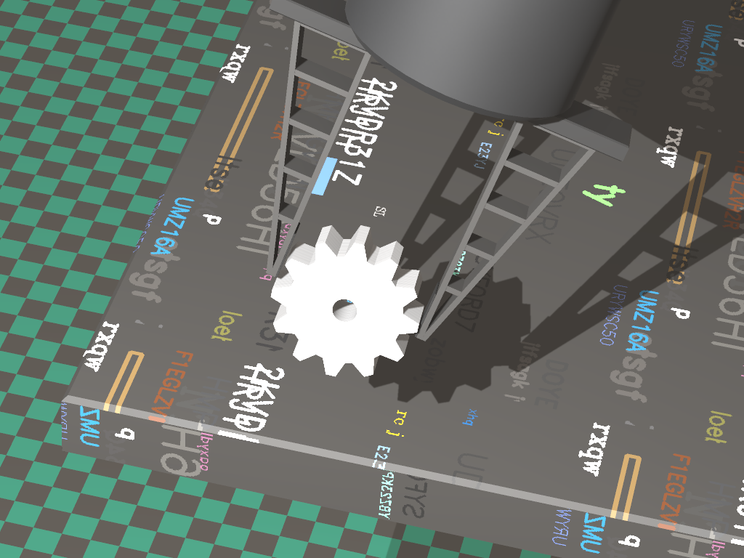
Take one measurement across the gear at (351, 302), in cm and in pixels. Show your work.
True size ~ 4.7 cm
Edge pixels: (287, 269), (410, 333)
Size in the image = sqrt((410 - 287)**2 + (333 - 269)**2) = 139 px
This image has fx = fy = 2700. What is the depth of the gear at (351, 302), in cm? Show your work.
Depth = focal length * true size / size in the image = 2700 * 4.7 / 139 = 91.3 cm
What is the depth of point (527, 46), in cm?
83.9
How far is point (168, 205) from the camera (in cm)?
110.8
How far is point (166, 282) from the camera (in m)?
1.071
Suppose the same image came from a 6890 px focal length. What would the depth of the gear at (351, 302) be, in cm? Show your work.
Depth = focal length * true size / size in the image = 6890 * 4.7 / 139 = 233.0 cm
